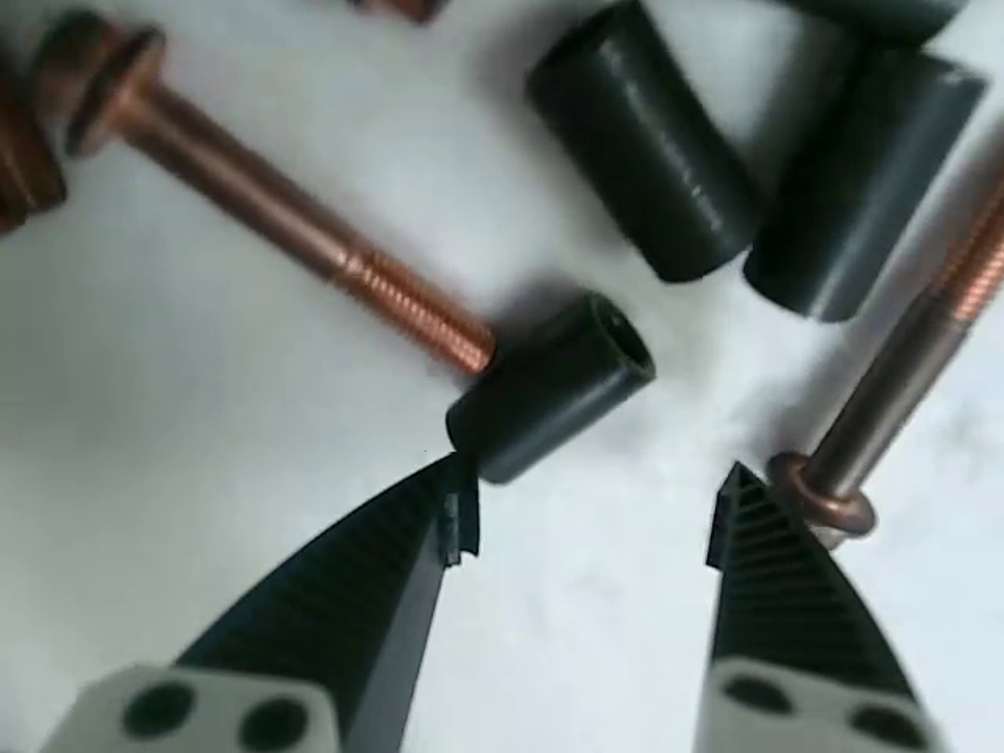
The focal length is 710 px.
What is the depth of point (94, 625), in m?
0.17
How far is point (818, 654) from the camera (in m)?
0.08
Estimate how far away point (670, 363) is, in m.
0.12
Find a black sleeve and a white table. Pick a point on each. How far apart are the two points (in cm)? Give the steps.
Black sleeve: at (549, 388), depth ≈ 11.2 cm
White table: at (159, 441), depth ≈ 13.8 cm
Gap in the image plane ≈ 7.5 cm
Depth gap = 13.8 - 11.2 = 2.6 cm
Distance = sqrt(gap in the image plane^2 + depth gap^2) = sqrt(7.5^2 + 2.6^2) = 7.9 cm
